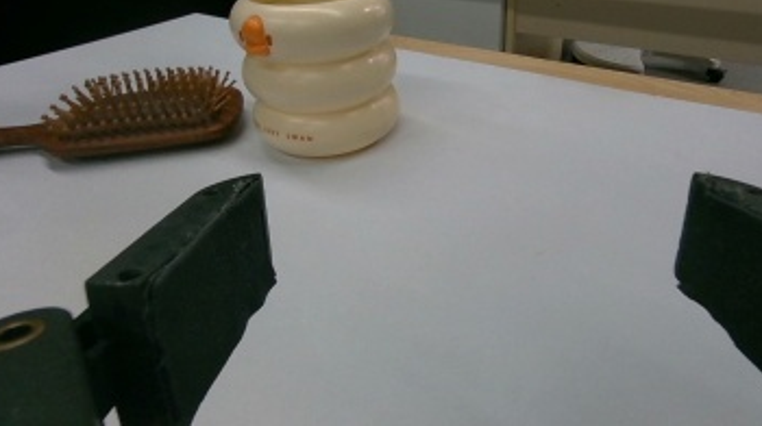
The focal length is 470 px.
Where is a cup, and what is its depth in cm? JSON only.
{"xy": [316, 66], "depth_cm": 28.1}
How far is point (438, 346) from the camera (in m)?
0.189
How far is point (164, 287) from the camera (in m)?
0.063
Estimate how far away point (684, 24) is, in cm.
127.7
